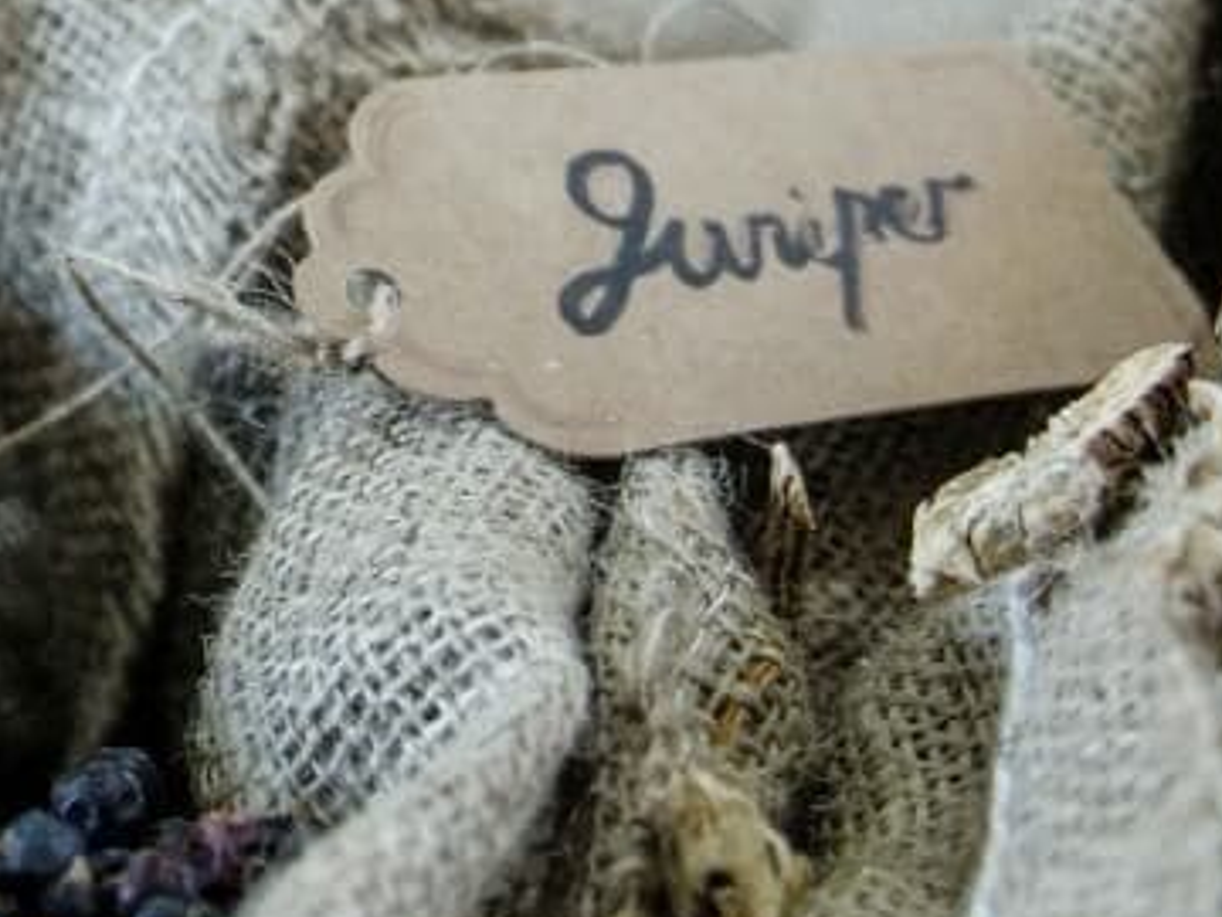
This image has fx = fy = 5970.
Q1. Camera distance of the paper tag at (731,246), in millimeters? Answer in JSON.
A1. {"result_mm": 661}

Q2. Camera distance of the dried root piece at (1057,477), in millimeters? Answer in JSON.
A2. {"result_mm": 614}

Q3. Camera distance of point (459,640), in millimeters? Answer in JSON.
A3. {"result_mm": 611}

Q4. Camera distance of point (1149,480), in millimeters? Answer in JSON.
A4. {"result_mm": 613}

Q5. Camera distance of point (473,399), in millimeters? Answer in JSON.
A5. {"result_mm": 646}

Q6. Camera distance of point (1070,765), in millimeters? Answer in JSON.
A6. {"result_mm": 588}

